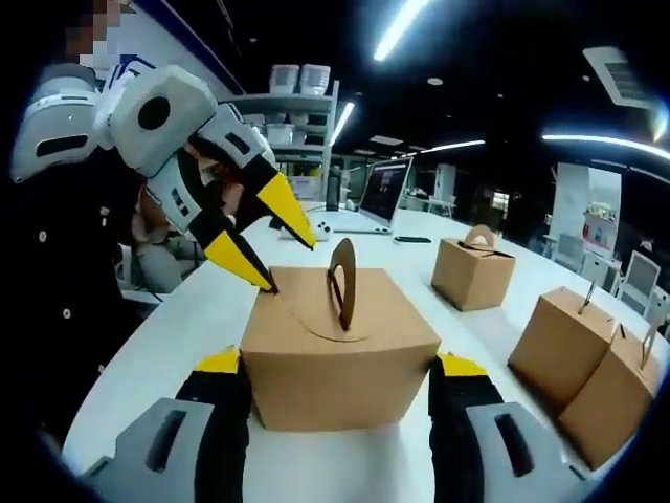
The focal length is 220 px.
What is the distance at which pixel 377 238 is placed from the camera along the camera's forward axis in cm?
63.9

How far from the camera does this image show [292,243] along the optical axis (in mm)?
515

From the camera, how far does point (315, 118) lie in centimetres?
332.6

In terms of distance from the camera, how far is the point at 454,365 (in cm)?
8.2

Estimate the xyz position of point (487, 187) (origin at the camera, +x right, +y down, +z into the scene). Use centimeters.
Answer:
(359.9, -159.8, 434.7)

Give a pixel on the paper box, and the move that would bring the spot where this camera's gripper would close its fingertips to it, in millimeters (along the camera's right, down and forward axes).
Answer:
(340, 351), offset (-11, -12, -38)

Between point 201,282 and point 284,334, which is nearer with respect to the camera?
point 284,334

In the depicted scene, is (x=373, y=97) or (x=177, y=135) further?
(x=373, y=97)

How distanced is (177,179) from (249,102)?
2496 mm

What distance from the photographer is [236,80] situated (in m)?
2.185

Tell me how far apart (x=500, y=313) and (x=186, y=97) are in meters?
0.432

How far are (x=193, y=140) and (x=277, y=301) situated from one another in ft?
0.447

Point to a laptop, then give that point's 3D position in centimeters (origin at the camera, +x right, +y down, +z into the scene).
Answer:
(382, 199), at (15.7, -19.3, 78.0)

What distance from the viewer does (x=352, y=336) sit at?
0.099 m

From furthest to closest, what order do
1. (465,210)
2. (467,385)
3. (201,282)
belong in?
(465,210), (201,282), (467,385)

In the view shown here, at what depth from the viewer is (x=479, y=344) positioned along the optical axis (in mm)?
203

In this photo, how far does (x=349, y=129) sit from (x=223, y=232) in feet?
19.857

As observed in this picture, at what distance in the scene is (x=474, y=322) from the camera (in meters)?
0.246

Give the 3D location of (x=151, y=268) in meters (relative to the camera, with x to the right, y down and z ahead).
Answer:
(-0.773, 0.066, 0.663)
